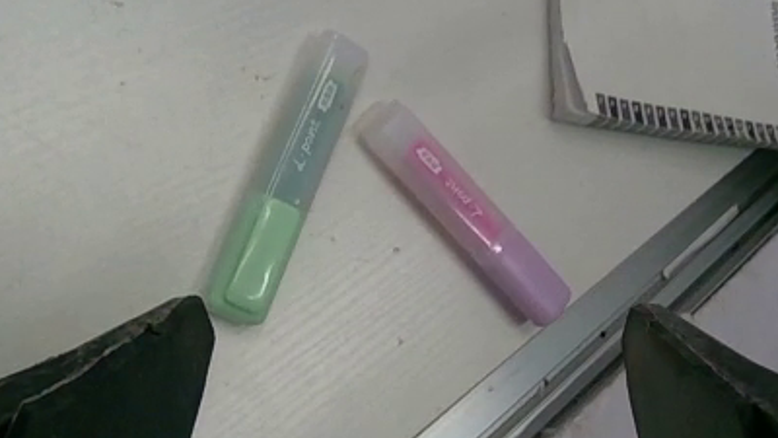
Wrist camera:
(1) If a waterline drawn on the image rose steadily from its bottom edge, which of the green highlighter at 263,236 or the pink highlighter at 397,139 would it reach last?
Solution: the pink highlighter
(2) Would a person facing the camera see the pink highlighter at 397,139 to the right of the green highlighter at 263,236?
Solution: no
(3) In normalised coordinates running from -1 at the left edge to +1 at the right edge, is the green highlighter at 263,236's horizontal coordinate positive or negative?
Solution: negative
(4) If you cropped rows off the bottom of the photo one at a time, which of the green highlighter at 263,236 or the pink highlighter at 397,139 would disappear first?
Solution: the green highlighter
